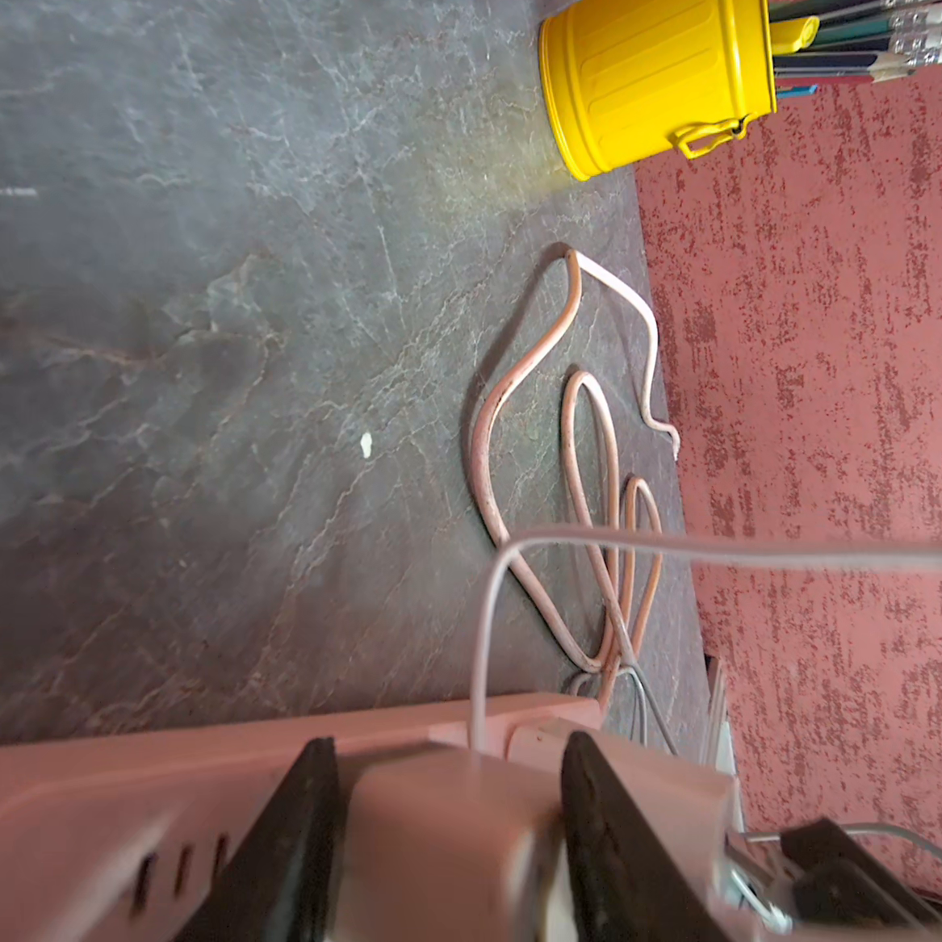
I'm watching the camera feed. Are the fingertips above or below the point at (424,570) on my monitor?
below
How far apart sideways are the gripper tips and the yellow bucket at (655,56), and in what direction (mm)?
113 right
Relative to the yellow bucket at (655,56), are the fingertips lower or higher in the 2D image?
lower
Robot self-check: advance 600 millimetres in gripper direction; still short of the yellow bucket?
no
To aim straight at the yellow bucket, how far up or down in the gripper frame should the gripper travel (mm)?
135 up
